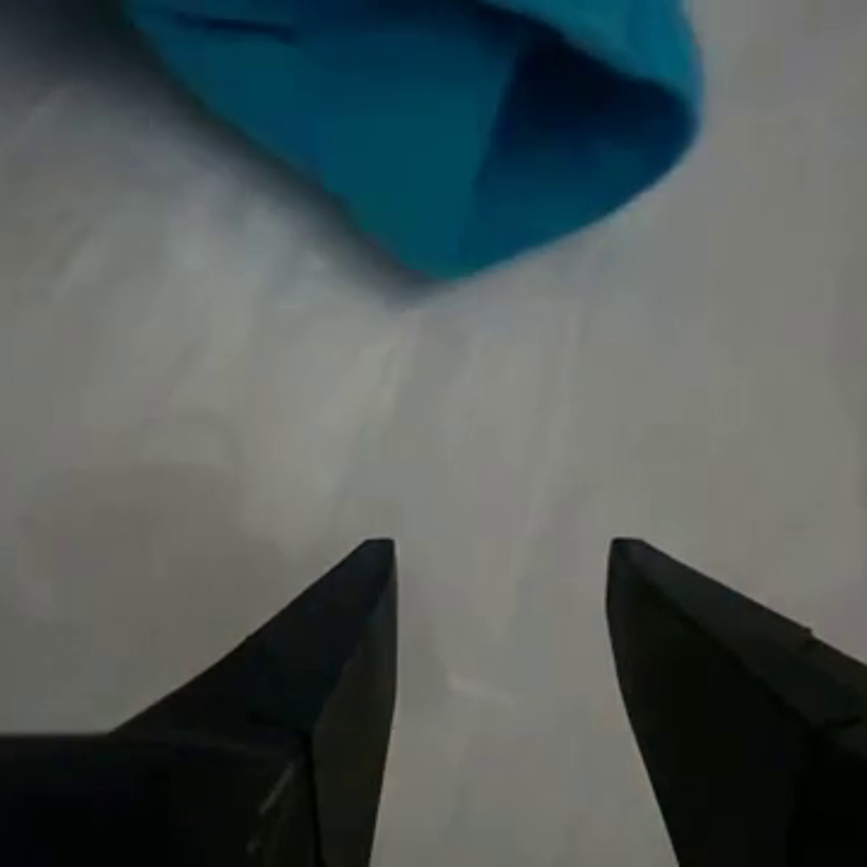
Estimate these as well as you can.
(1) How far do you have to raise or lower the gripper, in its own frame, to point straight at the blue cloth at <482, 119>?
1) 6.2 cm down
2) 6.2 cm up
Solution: 2)
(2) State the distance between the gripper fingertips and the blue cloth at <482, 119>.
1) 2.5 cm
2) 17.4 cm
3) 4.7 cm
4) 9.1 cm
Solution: 4)
